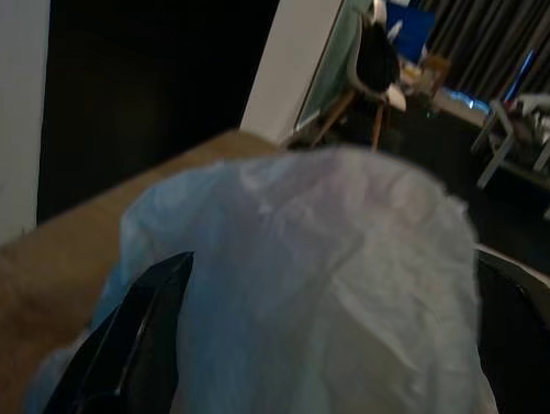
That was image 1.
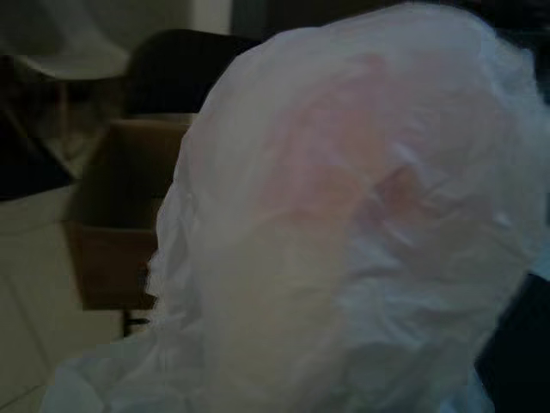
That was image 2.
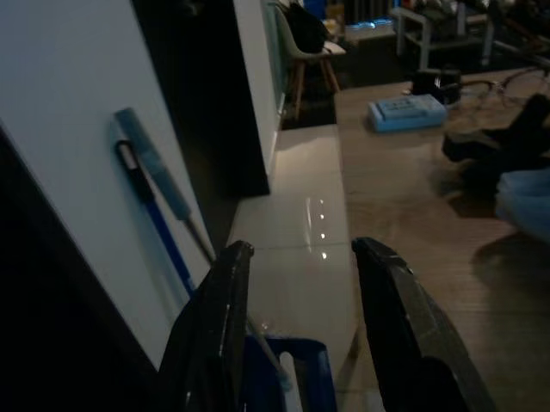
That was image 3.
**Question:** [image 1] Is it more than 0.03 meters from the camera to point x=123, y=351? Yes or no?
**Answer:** yes

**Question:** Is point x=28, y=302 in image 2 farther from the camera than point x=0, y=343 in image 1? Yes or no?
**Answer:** yes

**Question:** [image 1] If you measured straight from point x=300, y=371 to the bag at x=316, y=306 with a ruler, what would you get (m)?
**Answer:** 0.011 meters

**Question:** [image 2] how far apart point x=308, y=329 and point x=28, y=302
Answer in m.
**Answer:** 1.083 meters

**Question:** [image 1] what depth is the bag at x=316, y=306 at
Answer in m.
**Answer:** 0.079 meters

